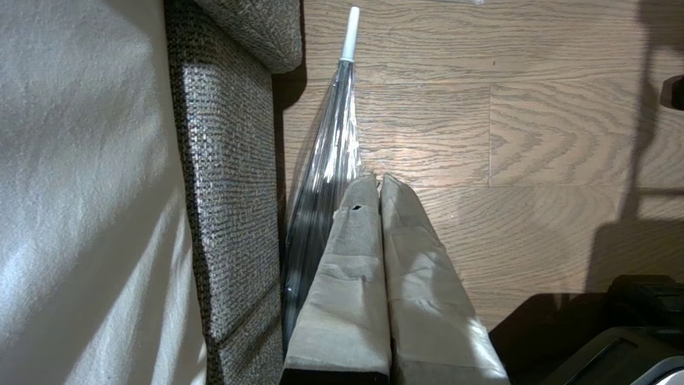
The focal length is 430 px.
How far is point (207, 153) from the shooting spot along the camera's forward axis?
256 mm

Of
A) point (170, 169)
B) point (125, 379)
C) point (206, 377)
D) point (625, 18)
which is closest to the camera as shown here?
point (125, 379)

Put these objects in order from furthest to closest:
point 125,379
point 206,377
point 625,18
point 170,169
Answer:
1. point 625,18
2. point 206,377
3. point 170,169
4. point 125,379

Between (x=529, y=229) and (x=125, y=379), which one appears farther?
(x=529, y=229)

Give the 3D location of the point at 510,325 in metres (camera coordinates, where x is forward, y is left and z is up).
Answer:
(0.561, -0.219, -0.175)

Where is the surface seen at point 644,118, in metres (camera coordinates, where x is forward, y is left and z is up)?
(0.545, -0.375, 0.091)

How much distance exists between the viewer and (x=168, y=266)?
0.21 meters

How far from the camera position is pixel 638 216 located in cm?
55.0

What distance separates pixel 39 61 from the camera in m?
0.13

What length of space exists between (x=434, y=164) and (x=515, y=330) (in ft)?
0.80

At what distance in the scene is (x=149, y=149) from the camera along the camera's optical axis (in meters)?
0.20

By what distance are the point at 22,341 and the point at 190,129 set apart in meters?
0.15

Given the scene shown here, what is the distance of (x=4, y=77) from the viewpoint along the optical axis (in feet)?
0.38

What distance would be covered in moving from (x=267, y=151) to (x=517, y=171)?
327 mm

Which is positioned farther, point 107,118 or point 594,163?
point 594,163

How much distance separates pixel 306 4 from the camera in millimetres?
553

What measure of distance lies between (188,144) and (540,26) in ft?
1.57

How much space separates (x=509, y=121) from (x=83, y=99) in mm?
503

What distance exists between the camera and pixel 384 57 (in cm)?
55.2

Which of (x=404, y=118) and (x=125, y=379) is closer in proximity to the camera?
(x=125, y=379)

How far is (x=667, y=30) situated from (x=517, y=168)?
0.793 ft

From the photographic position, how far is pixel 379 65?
0.55 m

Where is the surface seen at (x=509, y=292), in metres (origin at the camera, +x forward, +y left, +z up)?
(0.559, -0.217, -0.131)
